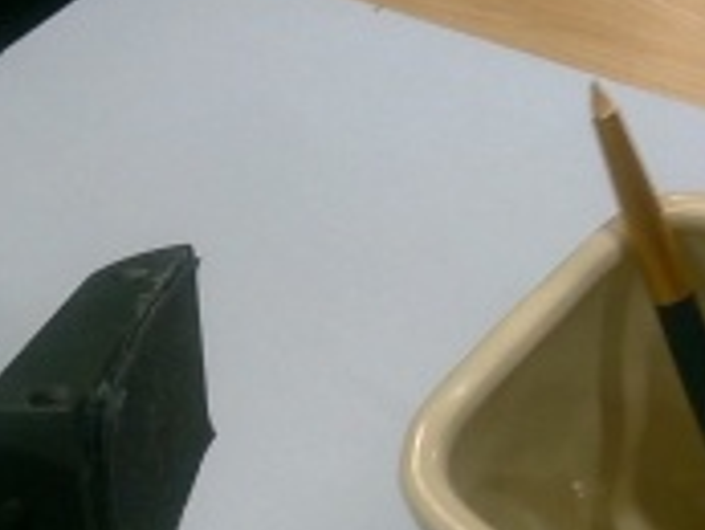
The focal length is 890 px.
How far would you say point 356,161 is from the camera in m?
0.368

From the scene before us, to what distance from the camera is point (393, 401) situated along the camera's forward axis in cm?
28.0

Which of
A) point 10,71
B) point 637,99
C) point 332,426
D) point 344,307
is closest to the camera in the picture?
point 332,426

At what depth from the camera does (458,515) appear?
0.130 m

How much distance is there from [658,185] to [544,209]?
0.135 feet

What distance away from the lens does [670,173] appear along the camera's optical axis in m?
0.314

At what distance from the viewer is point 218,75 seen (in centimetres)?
44.6

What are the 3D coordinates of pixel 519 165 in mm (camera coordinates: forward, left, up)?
(338, -64, 38)

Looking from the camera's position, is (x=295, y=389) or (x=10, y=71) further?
(x=10, y=71)

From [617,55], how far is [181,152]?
0.201 m

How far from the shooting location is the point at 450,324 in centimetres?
29.5

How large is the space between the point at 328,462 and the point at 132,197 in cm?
17.9

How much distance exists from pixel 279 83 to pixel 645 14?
0.571ft

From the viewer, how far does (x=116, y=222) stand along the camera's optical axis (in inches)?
15.35

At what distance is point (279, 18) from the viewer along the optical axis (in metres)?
0.464

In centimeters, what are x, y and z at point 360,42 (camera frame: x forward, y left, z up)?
(42.6, -0.5, 10.4)

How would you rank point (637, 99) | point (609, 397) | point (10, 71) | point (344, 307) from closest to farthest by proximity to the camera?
point (609, 397), point (344, 307), point (637, 99), point (10, 71)

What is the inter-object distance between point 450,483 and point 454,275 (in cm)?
17.5

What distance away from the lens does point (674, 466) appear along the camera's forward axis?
0.206 m

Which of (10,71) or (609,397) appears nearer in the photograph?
(609,397)

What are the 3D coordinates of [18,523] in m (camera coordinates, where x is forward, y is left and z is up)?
(0.074, 0.028, -0.022)

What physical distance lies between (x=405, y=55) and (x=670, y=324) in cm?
27.7

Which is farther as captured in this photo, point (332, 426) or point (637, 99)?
point (637, 99)
